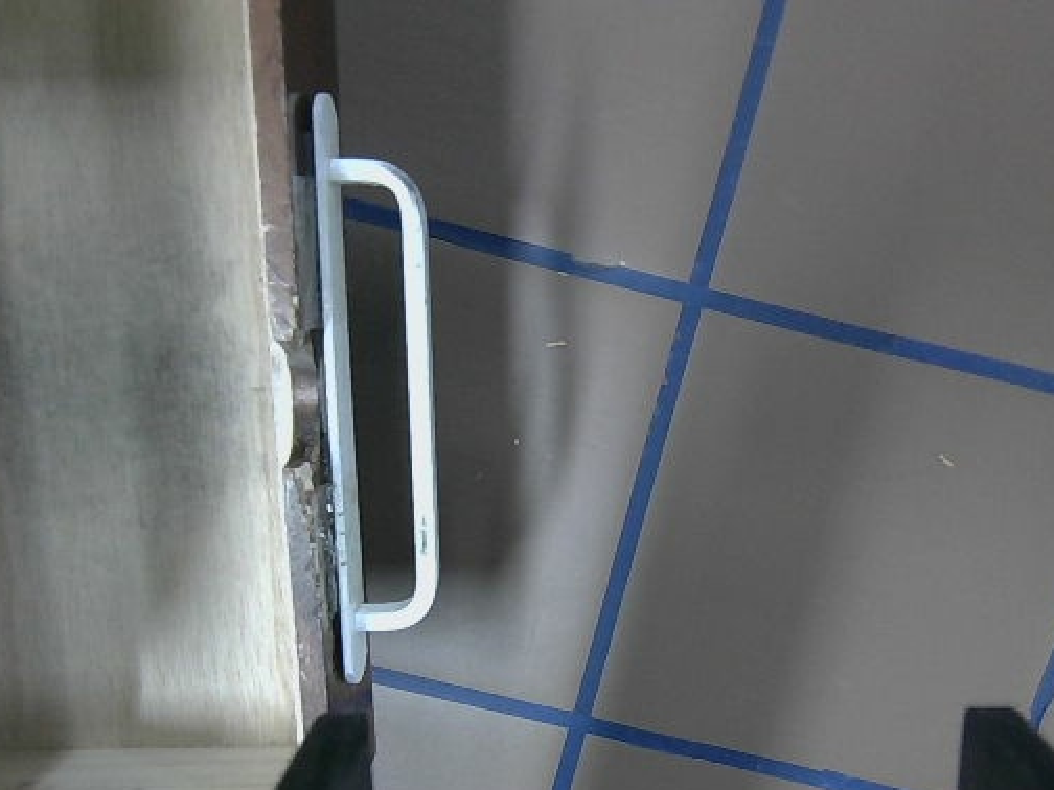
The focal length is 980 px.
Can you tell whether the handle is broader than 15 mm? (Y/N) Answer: Y
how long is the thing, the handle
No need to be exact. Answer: 162 mm or so.
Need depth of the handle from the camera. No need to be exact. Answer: I'd estimate 353 mm.
